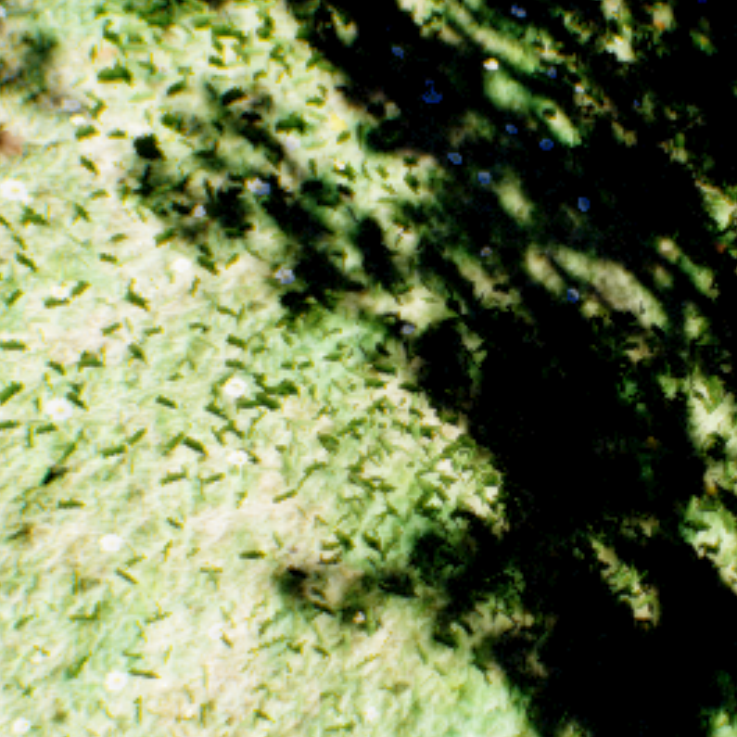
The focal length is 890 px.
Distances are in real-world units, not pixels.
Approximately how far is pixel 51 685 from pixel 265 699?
726mm

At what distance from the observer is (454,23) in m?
5.20

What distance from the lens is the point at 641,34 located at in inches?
219

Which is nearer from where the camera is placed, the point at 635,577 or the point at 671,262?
the point at 635,577

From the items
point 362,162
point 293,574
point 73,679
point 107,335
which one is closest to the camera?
point 73,679

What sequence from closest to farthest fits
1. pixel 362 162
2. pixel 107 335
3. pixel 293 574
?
pixel 293 574 < pixel 107 335 < pixel 362 162

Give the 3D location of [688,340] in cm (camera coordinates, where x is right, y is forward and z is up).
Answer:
(177, 465, 16)

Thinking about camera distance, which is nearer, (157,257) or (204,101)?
(157,257)

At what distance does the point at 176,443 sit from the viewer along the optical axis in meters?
3.85

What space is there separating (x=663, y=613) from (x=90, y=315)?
2.83 meters

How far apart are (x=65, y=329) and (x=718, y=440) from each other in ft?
10.0

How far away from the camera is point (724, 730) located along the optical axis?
3.78 meters

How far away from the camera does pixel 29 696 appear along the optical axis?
3.40 m

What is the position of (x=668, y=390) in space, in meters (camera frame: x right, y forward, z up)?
(1.60, 4.49, -0.12)

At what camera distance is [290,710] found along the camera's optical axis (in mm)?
3520

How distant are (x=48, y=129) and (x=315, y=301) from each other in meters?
1.35

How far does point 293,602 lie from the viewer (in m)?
3.69

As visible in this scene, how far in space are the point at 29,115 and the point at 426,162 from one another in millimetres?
1778

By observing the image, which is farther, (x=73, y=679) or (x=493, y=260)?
(x=493, y=260)

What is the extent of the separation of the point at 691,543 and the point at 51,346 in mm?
2927

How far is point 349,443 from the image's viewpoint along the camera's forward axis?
4.02 m

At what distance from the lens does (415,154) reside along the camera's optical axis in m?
4.75

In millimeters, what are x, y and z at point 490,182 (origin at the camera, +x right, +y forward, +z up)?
(686, 4787, 994)
